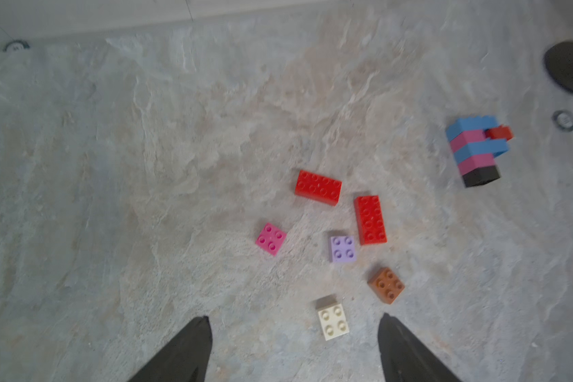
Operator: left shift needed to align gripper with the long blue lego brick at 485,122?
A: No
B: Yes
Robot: A
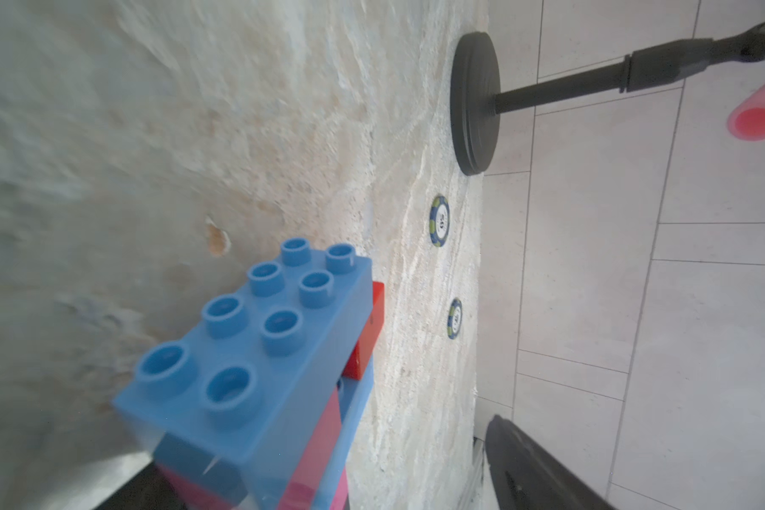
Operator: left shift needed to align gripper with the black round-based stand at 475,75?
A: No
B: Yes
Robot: A
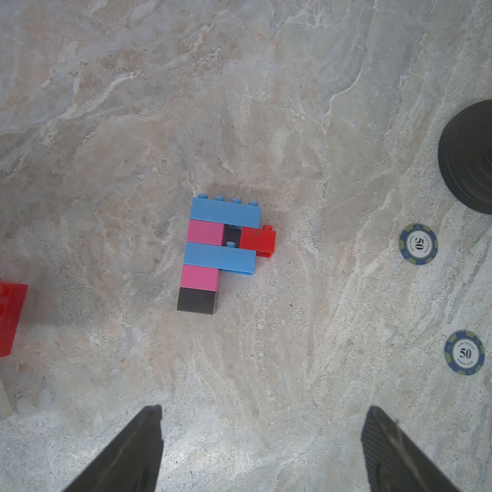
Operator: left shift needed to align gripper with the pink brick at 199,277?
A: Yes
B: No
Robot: A
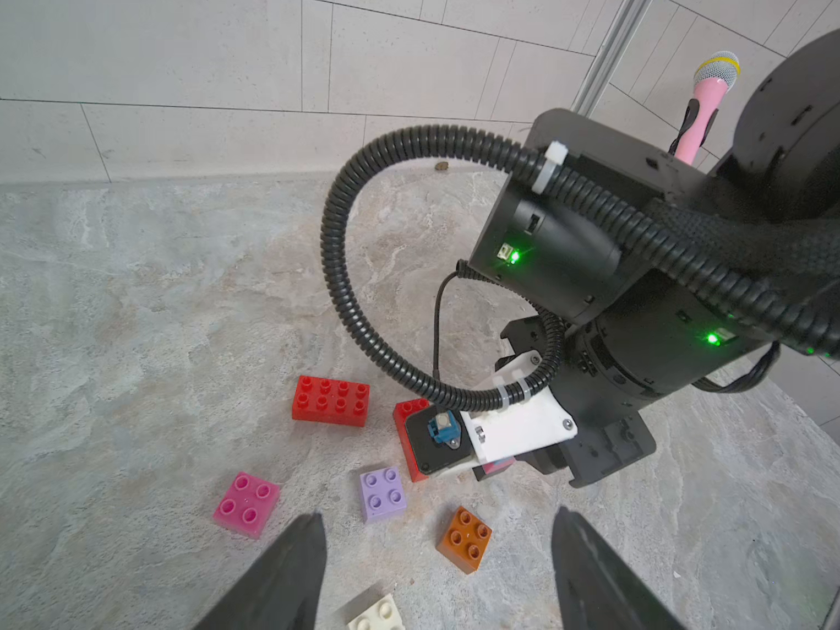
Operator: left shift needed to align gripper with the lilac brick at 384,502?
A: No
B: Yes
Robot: B
